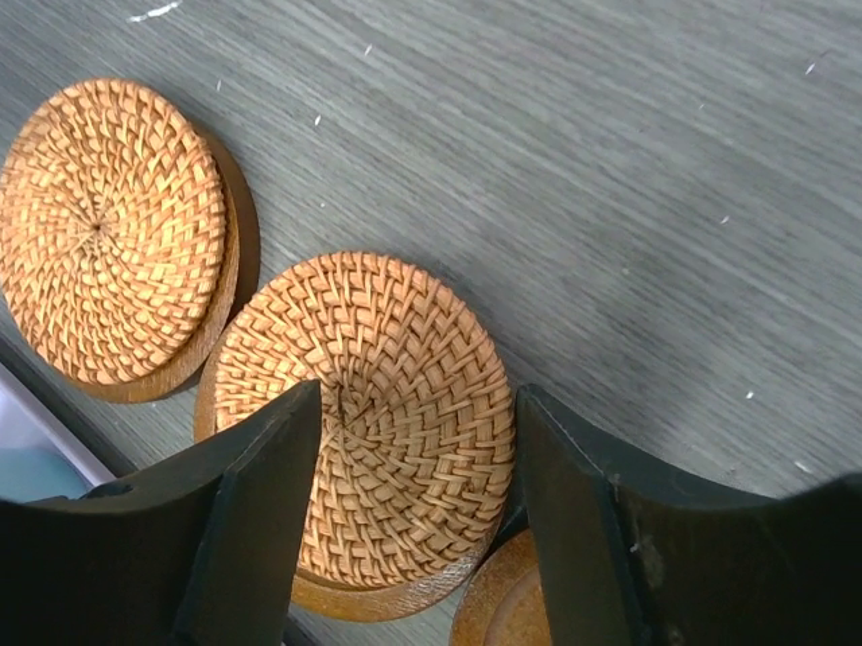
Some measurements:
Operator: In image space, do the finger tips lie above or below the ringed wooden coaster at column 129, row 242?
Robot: Below.
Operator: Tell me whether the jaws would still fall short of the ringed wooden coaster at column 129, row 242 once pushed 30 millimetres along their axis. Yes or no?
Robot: Yes.
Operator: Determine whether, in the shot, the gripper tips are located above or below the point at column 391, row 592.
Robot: Above.
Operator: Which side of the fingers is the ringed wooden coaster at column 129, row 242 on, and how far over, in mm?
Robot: Left by 98 millimetres.
